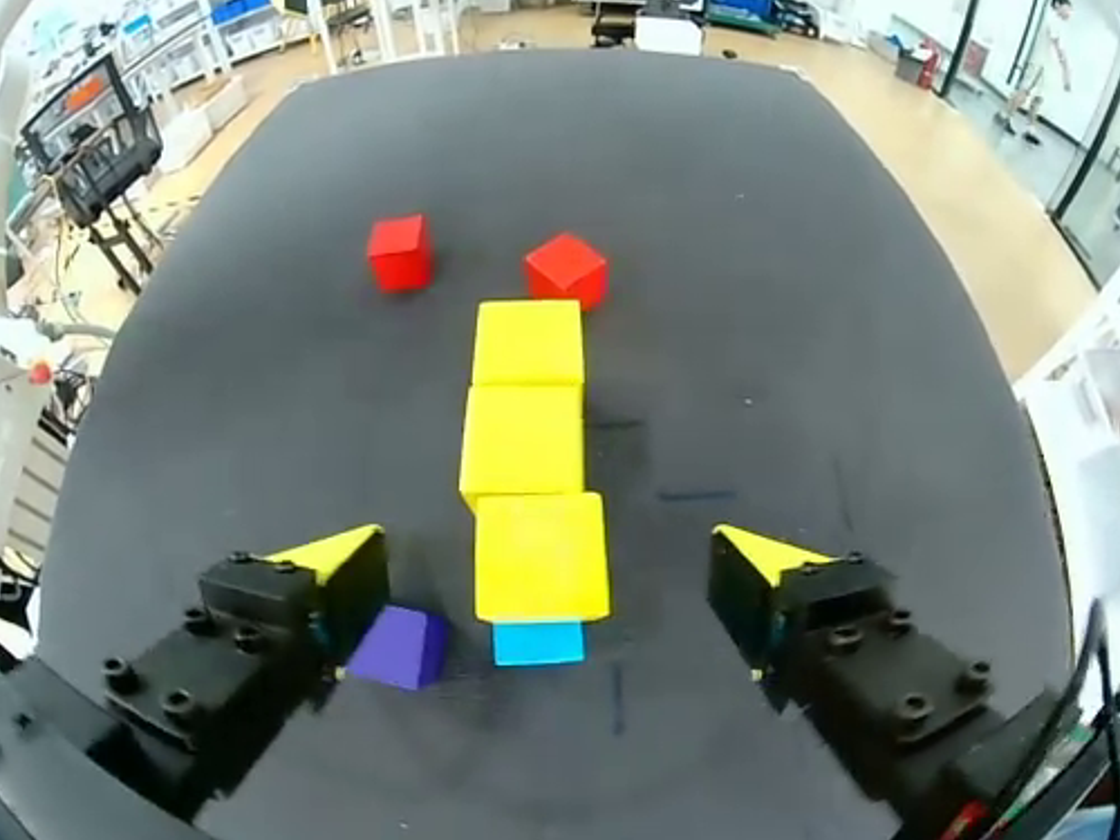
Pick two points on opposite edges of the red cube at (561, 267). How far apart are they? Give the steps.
Actual span ≈ 4.2 cm
Endpoints: (528, 259), (606, 279)
Span in the image = sqrt((606 - 528)^2 + (279 - 259)^2) = 81 px
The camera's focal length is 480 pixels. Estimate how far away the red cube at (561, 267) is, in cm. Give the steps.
Distance from the camera = focal length * actual span / span in the image = 480 * 4.2 / 81 = 24.9 cm
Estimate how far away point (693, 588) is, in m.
0.177
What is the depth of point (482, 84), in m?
0.429
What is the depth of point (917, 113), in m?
2.270
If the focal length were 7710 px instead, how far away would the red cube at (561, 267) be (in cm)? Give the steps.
Distance from the camera = focal length * actual span / span in the image = 7710 * 4.2 / 81 = 399.8 cm
